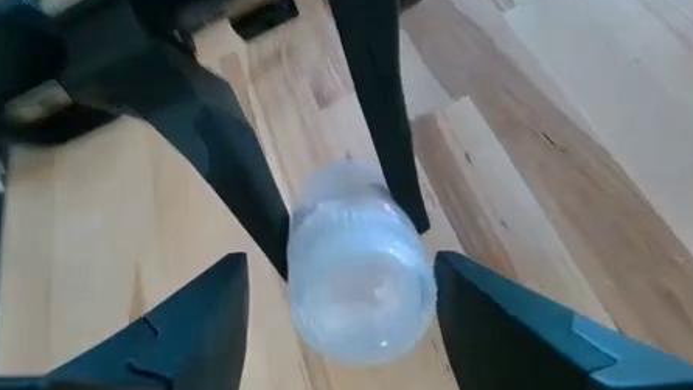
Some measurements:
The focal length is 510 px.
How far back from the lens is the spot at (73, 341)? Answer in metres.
around 0.308 m

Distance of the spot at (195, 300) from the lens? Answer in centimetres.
around 7.8 cm

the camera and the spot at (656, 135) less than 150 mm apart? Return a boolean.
false

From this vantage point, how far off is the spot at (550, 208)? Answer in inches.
around 10.4 in

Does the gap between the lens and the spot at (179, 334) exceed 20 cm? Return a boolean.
false

